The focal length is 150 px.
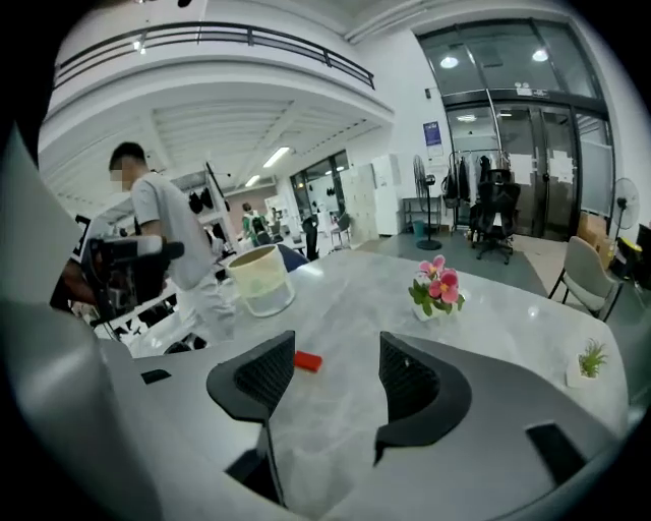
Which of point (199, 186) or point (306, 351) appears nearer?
point (306, 351)

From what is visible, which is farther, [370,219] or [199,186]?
[370,219]

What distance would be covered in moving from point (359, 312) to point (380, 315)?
0.06 m

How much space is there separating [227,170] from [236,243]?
4.03 meters

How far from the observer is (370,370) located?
0.25m

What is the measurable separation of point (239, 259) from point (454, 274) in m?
0.62

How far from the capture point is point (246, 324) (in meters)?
0.45

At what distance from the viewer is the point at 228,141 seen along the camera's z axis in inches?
85.91

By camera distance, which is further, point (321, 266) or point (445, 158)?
point (445, 158)

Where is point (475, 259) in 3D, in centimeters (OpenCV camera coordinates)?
(189.5, 0.5, 162.6)

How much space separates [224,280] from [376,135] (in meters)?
4.03

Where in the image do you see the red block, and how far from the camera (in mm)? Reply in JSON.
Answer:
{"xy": [308, 361], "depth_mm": 285}

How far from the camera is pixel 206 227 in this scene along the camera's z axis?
150.8cm

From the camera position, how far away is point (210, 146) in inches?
79.19

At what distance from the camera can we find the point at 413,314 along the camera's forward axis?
0.35 meters

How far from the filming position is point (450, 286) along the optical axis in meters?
0.24

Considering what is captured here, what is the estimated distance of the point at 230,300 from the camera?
1292 millimetres

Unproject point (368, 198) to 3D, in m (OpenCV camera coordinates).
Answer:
(0.787, -1.364, 3.281)
